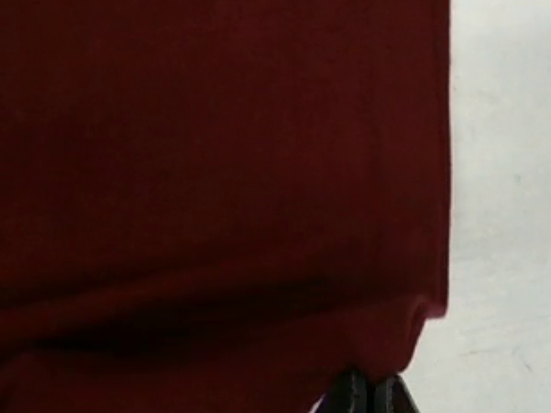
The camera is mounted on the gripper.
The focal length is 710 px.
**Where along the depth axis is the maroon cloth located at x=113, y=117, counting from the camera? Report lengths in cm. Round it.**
about 19 centimeters

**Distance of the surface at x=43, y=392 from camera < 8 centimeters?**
no

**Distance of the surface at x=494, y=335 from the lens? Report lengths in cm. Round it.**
about 24 centimeters

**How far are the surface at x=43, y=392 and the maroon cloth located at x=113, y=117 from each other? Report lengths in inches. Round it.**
about 3 inches

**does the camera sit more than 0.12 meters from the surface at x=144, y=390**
yes

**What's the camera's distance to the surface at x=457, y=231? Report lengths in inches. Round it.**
about 9 inches

